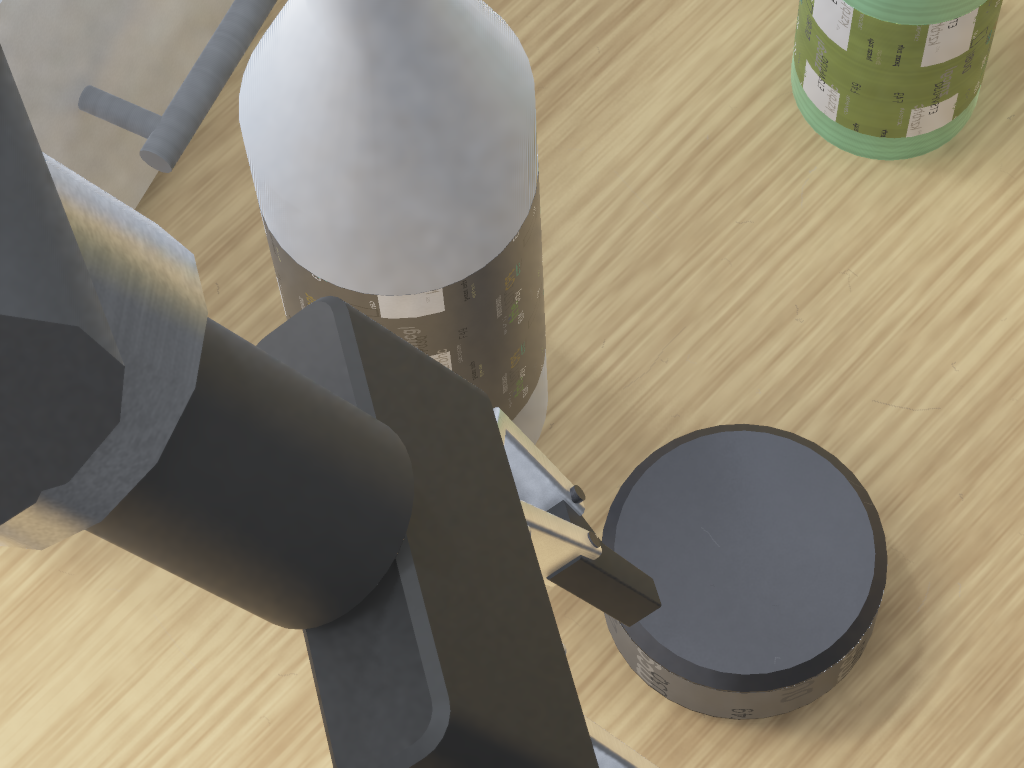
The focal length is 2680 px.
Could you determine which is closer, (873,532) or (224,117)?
(873,532)

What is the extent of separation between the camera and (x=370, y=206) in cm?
66.5

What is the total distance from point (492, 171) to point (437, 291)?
0.152ft

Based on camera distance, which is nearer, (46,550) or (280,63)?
(280,63)

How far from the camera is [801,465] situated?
2.636ft

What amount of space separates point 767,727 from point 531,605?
0.748 feet

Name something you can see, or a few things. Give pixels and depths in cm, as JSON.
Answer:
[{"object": "can", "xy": [748, 570], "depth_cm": 79.0}]

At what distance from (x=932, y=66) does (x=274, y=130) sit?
255 mm

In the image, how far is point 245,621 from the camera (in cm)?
82.5

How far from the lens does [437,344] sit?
0.733m

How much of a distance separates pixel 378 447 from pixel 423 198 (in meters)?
0.122

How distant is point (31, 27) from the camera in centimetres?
75.0

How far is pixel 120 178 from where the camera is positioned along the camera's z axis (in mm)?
856

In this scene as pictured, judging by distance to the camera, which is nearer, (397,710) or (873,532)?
(397,710)

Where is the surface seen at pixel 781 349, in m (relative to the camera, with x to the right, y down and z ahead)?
(0.086, -0.011, 0.858)

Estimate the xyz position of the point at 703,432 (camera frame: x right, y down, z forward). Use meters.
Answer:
(0.058, 0.015, 0.811)

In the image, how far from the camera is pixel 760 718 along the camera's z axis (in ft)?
2.636

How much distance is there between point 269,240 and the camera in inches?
28.50
